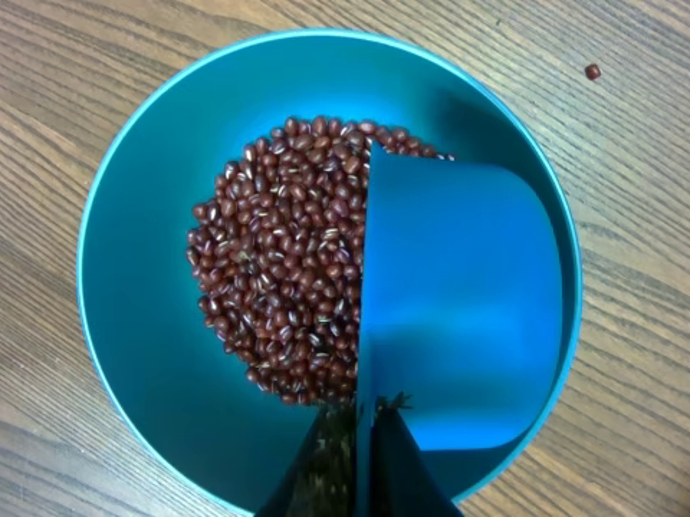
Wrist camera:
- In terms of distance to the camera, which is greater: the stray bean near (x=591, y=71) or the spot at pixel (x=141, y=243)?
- The stray bean near (x=591, y=71) is further.
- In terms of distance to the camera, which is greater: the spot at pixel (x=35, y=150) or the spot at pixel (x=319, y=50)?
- The spot at pixel (x=35, y=150) is further.
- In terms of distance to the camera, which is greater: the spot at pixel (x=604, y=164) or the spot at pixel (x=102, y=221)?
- The spot at pixel (x=604, y=164) is further.
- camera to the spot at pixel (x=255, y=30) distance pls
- Its depth is about 0.244 m.
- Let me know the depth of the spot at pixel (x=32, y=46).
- 0.264 m, roughly.
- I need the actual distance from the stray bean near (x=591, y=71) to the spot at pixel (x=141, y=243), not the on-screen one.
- It's about 0.219 m.
